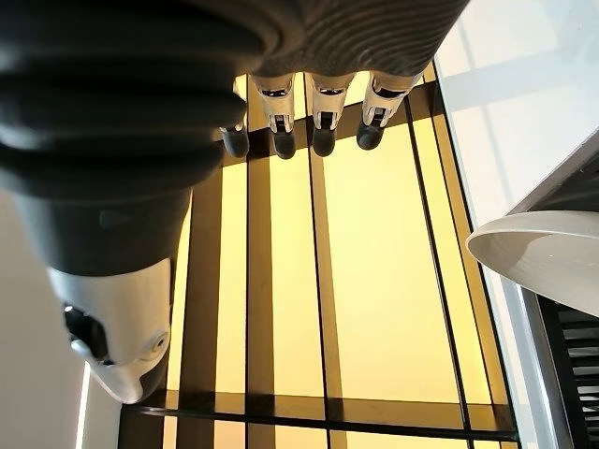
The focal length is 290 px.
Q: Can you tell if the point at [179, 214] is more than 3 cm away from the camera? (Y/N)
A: Y.
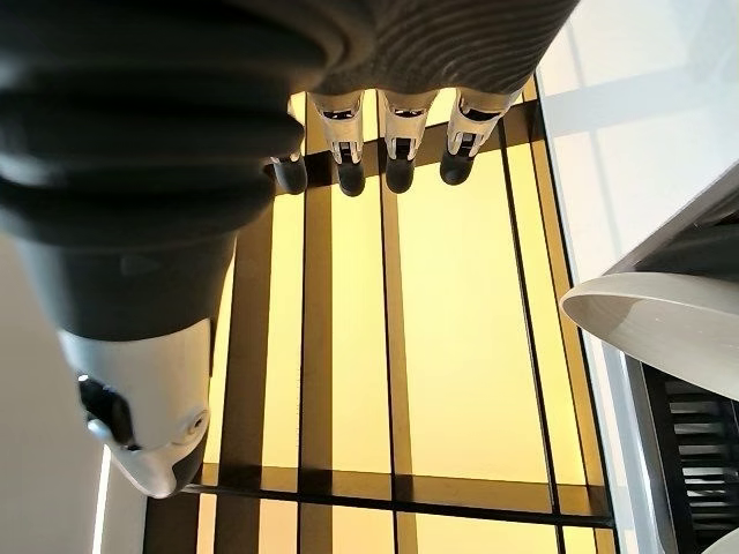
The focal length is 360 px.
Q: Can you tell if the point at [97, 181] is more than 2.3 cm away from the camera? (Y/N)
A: Y.
